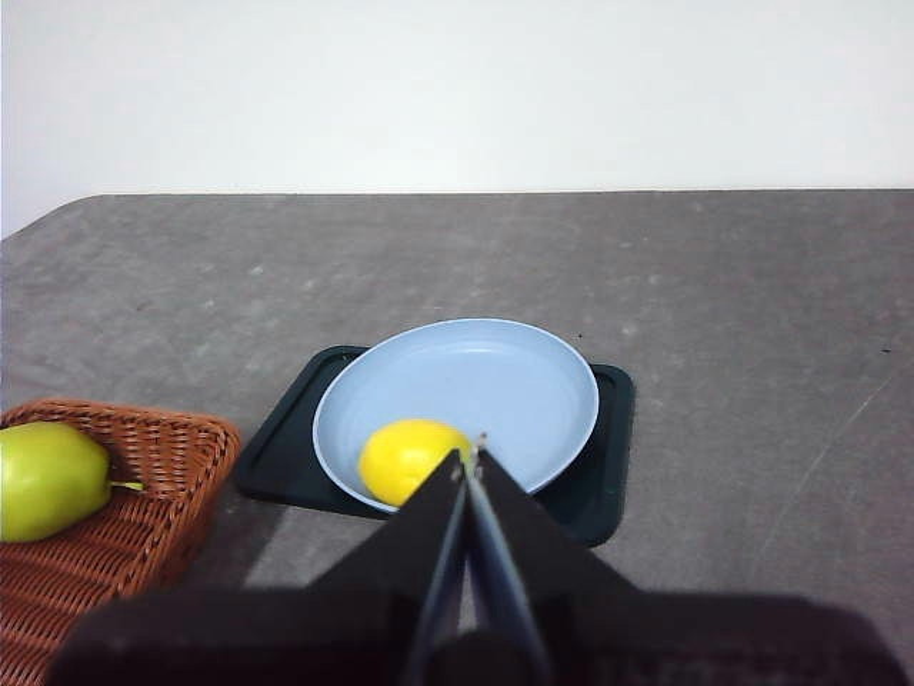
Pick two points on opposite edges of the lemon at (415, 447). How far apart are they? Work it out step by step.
Actual span: about 6.0 cm
Edge pixels: (365, 485), (446, 424)
Span in pixels = sqrt((446 - 365)^2 + (485 - 424)^2) = 101 px
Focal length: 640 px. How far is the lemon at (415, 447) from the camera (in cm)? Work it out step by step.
Distance = focal length * actual span / span in pixels = 640 * 6.0 / 101 = 38.0 cm
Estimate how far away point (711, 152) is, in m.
0.721
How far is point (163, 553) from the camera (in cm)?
34.4
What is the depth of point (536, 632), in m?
0.071
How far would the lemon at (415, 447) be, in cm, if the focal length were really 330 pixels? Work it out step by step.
Distance = focal length * actual span / span in pixels = 330 * 6.0 / 101 = 19.6 cm
